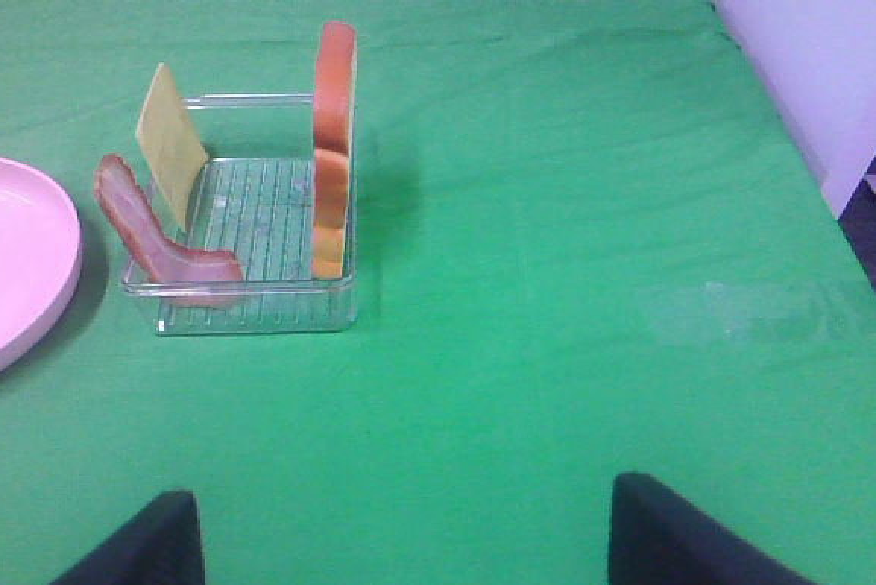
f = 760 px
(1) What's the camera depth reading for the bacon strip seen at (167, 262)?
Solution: Approximately 47.9cm
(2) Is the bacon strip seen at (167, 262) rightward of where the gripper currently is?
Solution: No
